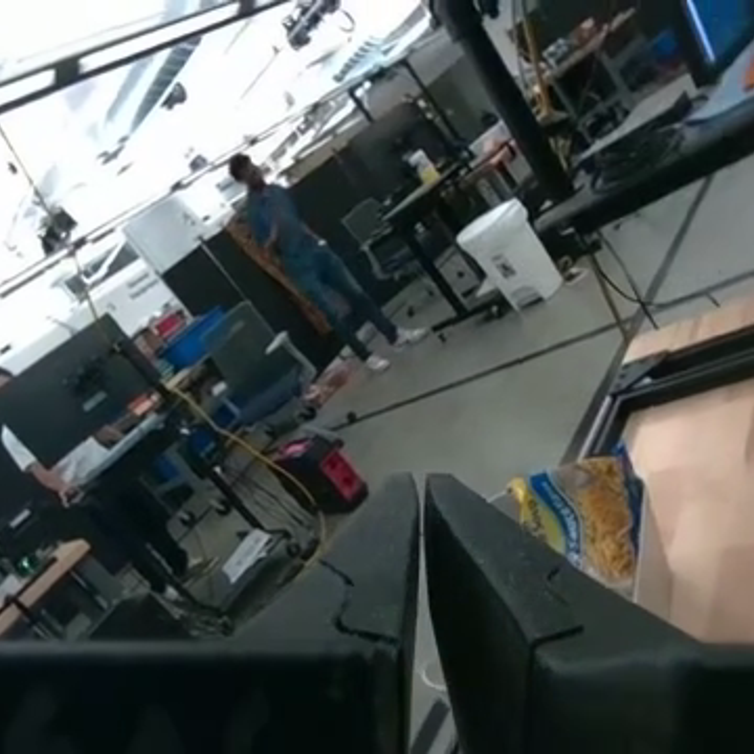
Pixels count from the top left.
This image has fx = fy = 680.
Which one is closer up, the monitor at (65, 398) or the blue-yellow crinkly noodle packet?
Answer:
The blue-yellow crinkly noodle packet
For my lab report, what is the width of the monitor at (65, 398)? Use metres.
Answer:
0.39 m
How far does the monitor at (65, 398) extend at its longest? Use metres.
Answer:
0.63 m
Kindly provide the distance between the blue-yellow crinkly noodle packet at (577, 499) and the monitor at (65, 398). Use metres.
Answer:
2.86 m
